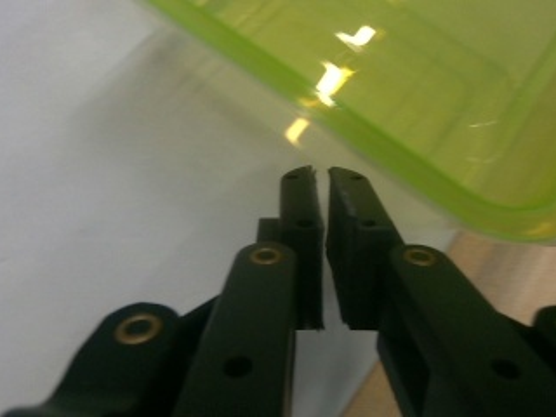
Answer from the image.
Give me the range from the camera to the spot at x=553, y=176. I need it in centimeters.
Roughly 13.4 cm
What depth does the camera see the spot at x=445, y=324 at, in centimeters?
Roughly 5.6 cm
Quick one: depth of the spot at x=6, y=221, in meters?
Roughly 0.120 m
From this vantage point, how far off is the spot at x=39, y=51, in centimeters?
Roughly 14.3 cm
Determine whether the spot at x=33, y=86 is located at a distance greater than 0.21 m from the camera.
No
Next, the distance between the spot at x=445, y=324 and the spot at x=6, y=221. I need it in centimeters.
Roughly 12.8 cm
